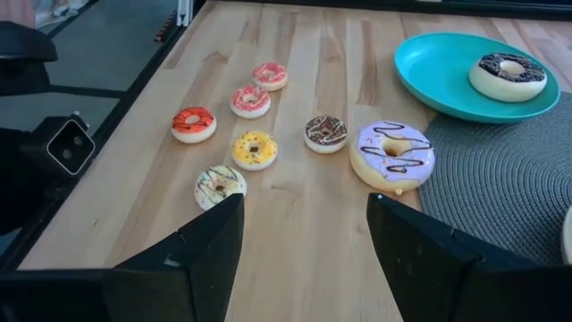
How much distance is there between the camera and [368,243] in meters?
0.256

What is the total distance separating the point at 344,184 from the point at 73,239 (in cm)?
25.5

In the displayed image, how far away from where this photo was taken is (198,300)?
0.063 meters

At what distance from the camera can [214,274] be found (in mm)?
72

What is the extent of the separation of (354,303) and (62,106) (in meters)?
1.971

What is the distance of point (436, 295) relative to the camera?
0.067 m

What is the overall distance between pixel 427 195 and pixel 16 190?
41.1 cm

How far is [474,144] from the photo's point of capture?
33.0 centimetres

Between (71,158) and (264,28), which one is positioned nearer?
(71,158)

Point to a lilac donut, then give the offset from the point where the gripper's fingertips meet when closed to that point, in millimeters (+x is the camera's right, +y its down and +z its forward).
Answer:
[393,156], offset (104, -22, 196)

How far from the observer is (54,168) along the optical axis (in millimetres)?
270

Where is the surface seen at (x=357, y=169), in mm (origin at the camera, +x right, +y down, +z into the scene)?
(74, 10, 293)

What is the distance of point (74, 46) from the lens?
2059mm

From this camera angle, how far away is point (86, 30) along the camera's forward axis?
86.78 inches

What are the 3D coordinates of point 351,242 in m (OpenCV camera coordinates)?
(0.059, 0.074, 0.257)

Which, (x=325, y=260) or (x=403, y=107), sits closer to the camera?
(x=325, y=260)

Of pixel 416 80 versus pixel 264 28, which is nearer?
pixel 416 80

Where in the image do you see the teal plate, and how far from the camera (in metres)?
[438,81], 0.400 metres

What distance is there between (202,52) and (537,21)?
597 millimetres

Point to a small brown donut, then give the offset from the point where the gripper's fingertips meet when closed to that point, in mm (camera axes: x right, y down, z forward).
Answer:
(326, 133), offset (35, -46, 207)
